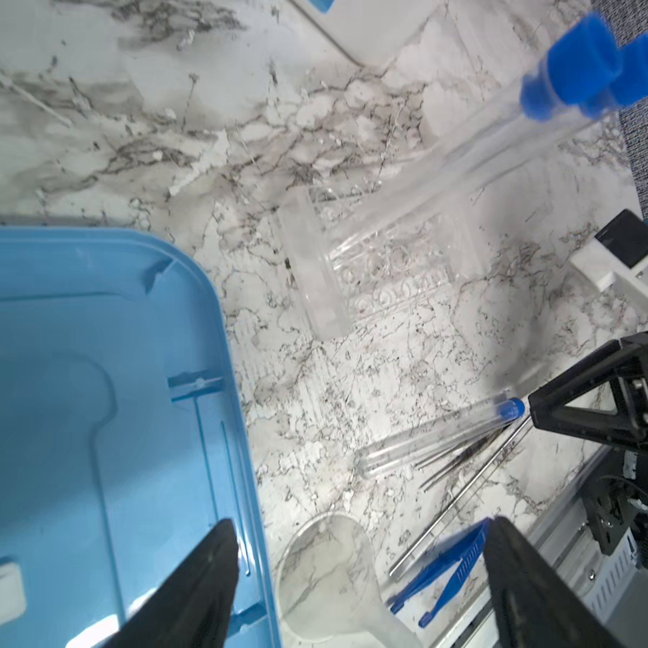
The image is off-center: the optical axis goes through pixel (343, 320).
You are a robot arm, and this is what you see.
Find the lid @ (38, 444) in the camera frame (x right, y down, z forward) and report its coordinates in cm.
(-12.6, 4.0, 14.0)
